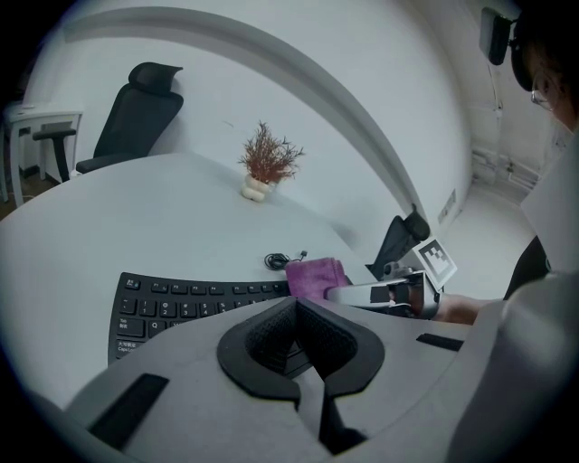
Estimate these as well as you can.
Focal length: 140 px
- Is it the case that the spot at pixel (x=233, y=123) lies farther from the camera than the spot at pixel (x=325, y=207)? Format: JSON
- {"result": false}
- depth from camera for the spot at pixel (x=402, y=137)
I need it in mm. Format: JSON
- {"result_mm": 685}
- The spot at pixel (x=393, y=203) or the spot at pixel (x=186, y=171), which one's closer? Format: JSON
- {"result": "spot at pixel (x=186, y=171)"}
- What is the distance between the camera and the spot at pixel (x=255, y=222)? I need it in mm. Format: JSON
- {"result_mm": 370}
